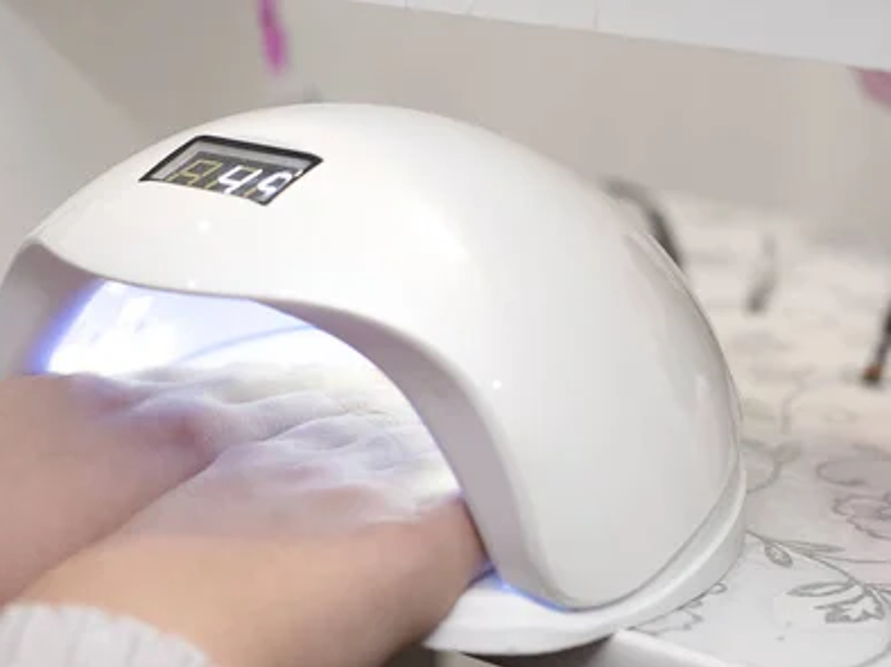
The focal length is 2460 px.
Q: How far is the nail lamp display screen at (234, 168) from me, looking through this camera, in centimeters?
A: about 70.0 cm
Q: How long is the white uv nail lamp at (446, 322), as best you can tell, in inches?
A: about 7.7 in
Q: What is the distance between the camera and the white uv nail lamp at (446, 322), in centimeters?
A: about 65.8 cm
